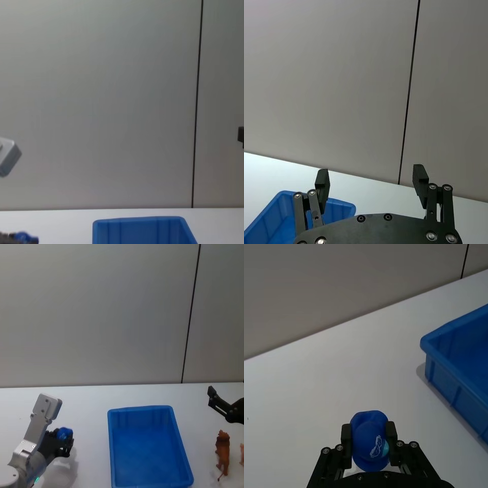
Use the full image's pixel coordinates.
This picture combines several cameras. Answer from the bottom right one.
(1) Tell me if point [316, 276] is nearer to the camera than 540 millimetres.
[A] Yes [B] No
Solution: [A]
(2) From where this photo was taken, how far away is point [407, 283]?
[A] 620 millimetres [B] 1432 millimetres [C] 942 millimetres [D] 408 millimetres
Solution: [D]
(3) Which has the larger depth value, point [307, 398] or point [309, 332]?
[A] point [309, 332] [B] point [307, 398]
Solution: [A]
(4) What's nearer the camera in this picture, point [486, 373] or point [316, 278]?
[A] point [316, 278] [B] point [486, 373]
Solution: [B]
